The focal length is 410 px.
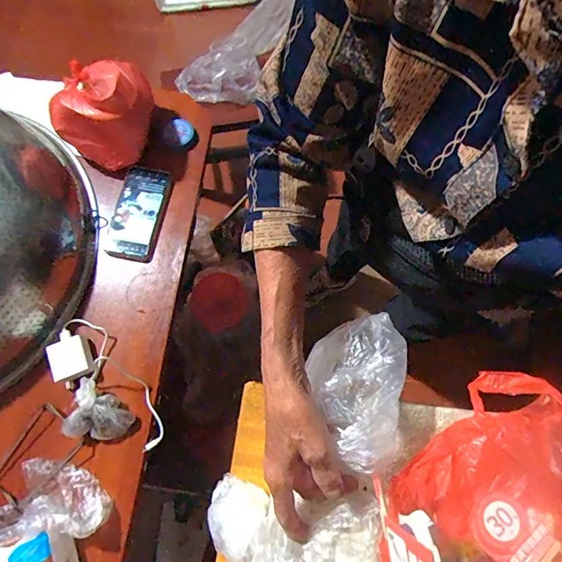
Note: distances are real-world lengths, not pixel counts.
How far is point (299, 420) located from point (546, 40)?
286 mm

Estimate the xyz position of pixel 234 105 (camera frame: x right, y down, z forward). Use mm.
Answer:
(-131, -492, 1146)

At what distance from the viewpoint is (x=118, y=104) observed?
0.62m

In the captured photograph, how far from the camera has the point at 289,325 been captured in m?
0.36

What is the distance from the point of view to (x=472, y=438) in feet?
1.30

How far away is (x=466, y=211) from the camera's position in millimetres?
266

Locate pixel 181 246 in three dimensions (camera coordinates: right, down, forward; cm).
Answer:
(-17.2, -6.0, 70.0)

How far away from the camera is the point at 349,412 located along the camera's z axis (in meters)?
0.36

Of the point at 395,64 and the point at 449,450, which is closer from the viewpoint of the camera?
the point at 395,64

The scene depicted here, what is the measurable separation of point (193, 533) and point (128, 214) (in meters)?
0.84

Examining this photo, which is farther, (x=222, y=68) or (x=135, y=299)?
(x=222, y=68)

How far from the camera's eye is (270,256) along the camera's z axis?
1.203ft

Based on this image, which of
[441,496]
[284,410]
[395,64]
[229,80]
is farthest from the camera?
[229,80]

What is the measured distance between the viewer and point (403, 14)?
8.56 inches

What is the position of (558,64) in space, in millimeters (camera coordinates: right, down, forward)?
(105, -82, 154)

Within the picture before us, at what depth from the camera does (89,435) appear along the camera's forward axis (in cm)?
60.6

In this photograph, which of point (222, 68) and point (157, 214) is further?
point (222, 68)

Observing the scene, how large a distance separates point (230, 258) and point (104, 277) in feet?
1.71

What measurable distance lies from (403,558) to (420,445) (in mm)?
116

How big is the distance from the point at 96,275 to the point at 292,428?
0.47 m

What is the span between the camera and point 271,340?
0.35 m

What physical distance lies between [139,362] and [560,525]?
555mm

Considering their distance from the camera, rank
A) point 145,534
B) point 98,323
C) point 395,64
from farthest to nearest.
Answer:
point 145,534
point 98,323
point 395,64
